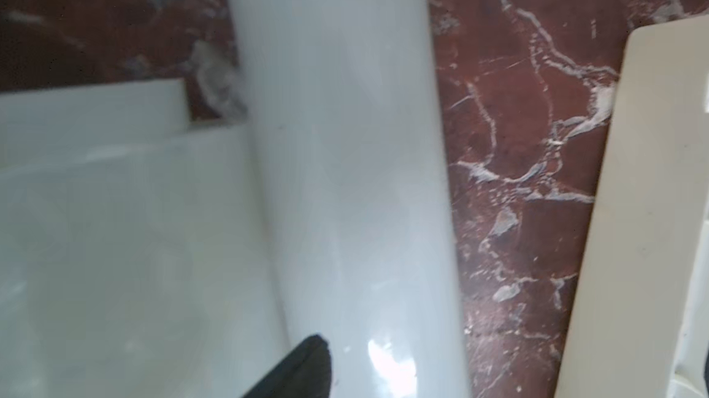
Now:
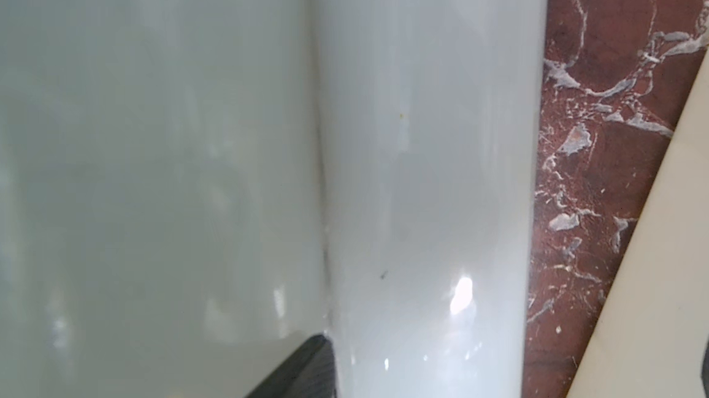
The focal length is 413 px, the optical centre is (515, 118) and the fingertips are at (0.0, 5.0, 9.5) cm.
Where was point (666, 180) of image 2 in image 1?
[594, 239]
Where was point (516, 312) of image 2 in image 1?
[458, 387]
